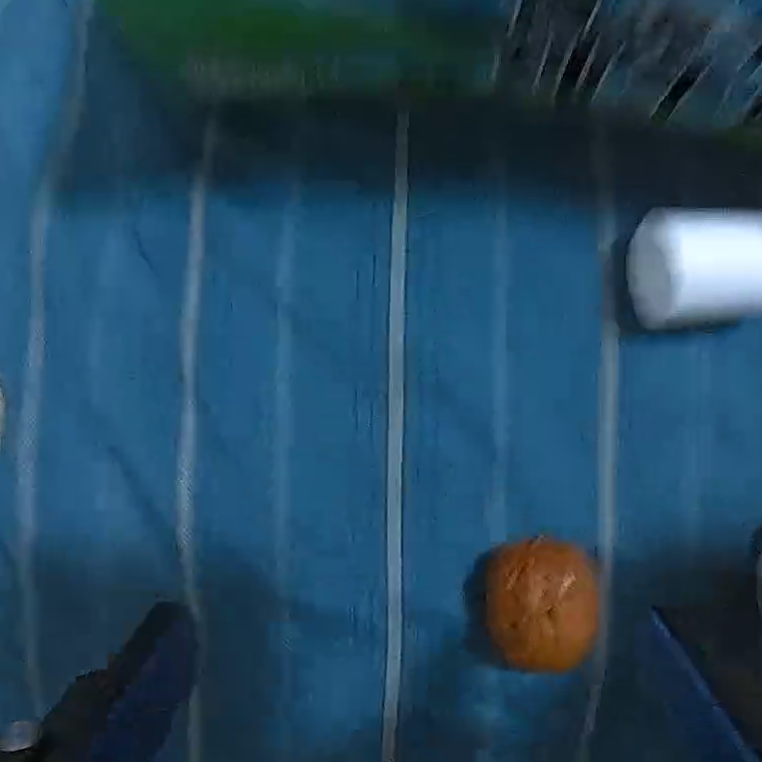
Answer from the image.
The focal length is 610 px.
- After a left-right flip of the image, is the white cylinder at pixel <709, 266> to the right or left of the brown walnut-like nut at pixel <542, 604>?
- Left.
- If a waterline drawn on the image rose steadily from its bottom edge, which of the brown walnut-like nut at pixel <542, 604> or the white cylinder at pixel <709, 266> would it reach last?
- The white cylinder.
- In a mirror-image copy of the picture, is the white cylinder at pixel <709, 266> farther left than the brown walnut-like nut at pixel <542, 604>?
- Yes.
